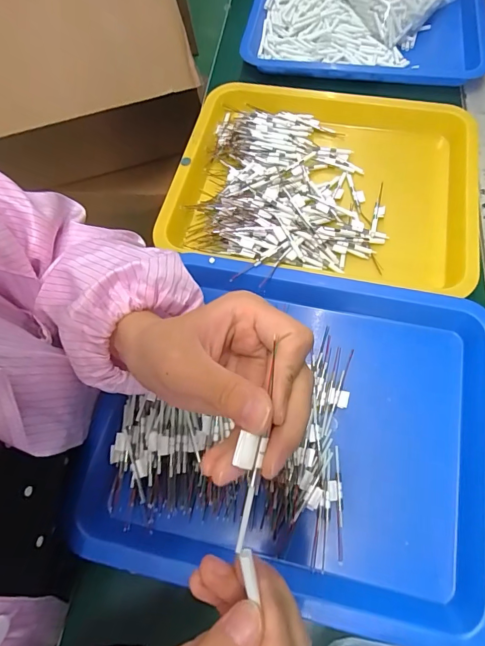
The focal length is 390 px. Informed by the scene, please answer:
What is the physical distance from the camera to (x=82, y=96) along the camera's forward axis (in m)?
0.671

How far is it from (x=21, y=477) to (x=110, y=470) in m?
0.102

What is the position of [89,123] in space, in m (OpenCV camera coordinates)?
(-0.334, -0.453, 0.893)

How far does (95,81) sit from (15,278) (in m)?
0.518

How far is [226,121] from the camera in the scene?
0.478 meters

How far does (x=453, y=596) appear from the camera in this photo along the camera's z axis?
0.979ft

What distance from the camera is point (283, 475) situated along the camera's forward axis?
33.4 cm

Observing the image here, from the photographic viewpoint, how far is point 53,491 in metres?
0.290

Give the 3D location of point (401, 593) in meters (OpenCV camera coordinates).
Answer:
(0.123, 0.202, 0.306)

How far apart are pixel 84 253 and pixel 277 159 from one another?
0.811 ft

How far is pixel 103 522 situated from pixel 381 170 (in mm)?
485

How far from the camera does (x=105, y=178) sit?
3.124 feet

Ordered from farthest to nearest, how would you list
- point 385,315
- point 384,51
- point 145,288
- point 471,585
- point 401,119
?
point 384,51
point 401,119
point 385,315
point 471,585
point 145,288

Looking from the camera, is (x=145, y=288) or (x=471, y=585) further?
(x=471, y=585)

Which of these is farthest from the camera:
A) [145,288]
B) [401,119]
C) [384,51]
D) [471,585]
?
[384,51]

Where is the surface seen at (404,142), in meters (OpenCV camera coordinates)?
(0.208, -0.232, 0.457)

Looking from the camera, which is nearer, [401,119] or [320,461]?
[320,461]

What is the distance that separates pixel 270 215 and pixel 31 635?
0.356 meters

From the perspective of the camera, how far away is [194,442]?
0.341m

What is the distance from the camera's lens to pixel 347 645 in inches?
10.92

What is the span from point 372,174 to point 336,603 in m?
0.461

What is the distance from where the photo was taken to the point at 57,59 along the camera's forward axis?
2.124 feet

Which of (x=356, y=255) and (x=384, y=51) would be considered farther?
(x=384, y=51)
